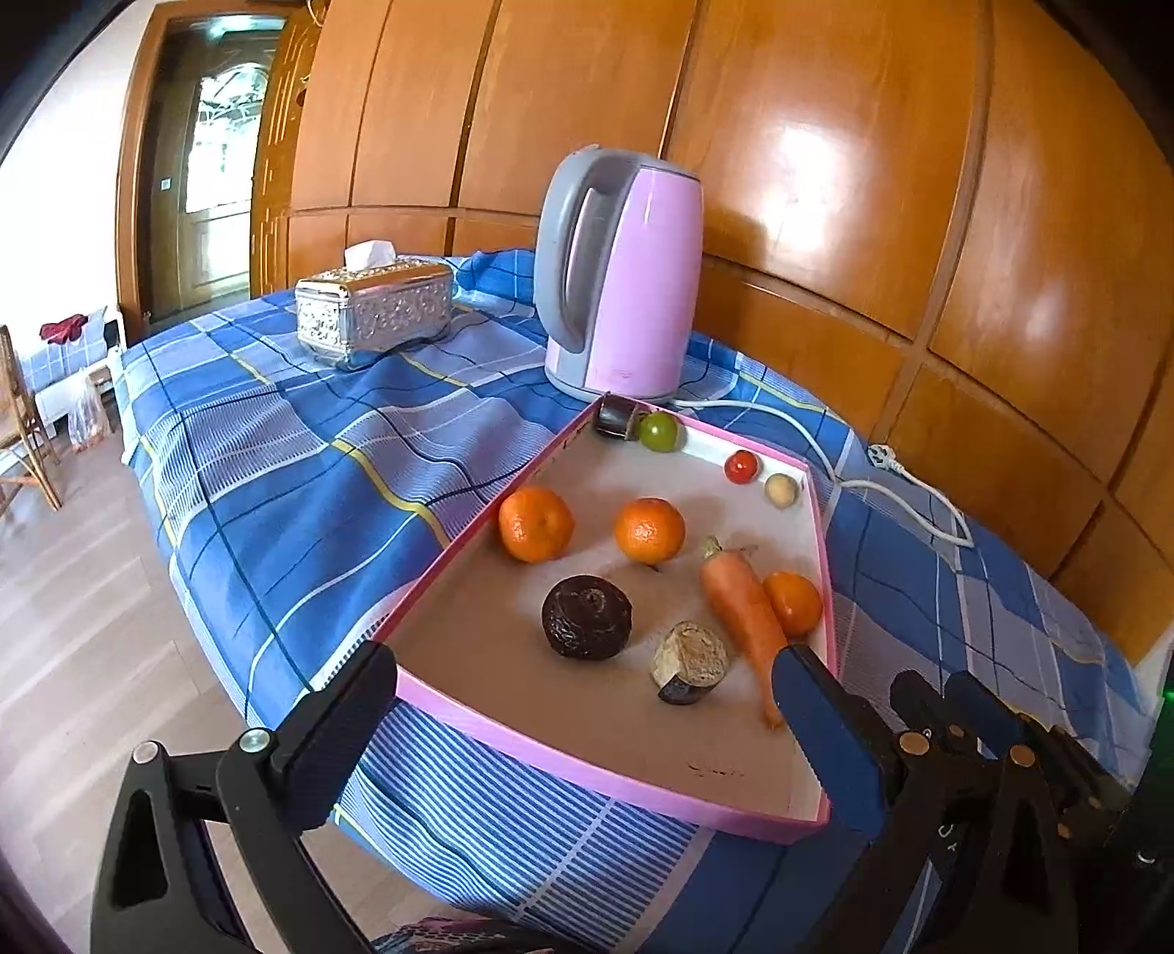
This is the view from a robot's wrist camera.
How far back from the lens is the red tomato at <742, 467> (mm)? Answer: 340
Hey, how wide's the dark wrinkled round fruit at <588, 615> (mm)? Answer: 41
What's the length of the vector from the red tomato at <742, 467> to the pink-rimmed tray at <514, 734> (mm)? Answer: 276
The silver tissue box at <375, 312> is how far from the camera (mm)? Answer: 411
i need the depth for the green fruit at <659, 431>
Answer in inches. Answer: 13.9
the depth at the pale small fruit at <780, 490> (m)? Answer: 0.328
